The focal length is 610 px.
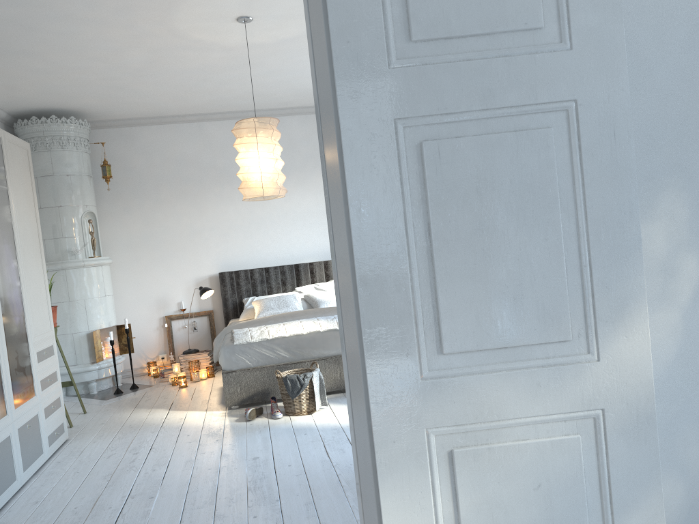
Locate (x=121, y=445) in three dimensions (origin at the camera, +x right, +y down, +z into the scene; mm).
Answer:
(-1576, 1188, 4178)

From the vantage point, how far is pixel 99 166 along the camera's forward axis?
6625 millimetres

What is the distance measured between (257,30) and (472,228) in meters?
3.55

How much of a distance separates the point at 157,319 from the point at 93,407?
5.01 feet

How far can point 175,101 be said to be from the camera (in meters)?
6.07

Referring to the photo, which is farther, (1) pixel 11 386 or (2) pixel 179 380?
(2) pixel 179 380

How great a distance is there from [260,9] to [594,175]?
10.7ft

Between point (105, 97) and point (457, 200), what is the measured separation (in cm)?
519

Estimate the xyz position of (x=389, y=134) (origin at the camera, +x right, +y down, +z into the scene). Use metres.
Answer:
(0.09, -0.31, 1.38)

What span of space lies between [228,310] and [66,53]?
316cm

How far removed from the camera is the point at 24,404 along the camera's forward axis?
3.72 metres

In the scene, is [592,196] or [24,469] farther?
[24,469]

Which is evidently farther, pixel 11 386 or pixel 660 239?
pixel 11 386

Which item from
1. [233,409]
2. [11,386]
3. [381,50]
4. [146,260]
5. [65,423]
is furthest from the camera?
[146,260]

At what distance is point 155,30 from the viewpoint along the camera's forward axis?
417 cm

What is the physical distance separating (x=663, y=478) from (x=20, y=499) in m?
3.25

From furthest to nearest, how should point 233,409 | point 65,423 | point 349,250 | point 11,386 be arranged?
point 233,409 > point 65,423 > point 11,386 > point 349,250

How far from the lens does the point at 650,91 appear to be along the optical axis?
5.19 feet

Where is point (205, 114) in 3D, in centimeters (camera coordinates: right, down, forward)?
(-160, -175, 671)

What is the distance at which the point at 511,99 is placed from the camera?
54.2 inches

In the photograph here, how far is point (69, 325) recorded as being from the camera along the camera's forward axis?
5894 mm

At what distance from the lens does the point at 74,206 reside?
235 inches

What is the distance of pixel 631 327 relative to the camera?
1.41 meters
